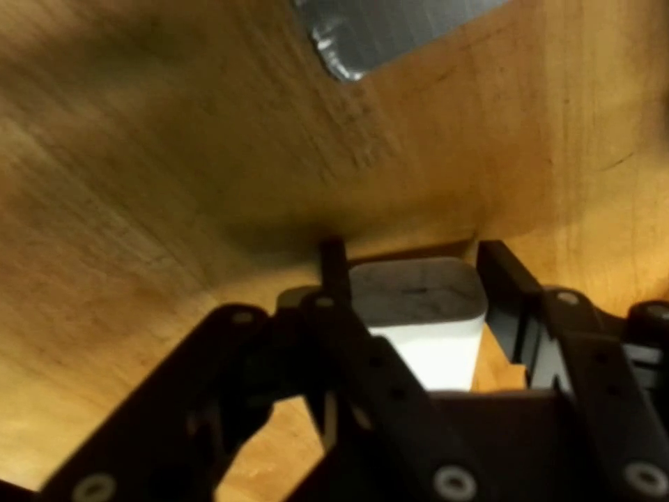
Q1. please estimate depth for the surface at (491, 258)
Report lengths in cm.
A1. About 15.5 cm.

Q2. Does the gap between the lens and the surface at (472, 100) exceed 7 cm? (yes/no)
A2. Yes.

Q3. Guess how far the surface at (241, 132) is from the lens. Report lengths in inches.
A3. About 5.0 in.

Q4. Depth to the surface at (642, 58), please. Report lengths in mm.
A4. About 130 mm.

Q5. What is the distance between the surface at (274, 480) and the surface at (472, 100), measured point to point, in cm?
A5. About 22.9 cm.

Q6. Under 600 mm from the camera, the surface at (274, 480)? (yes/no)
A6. Yes.

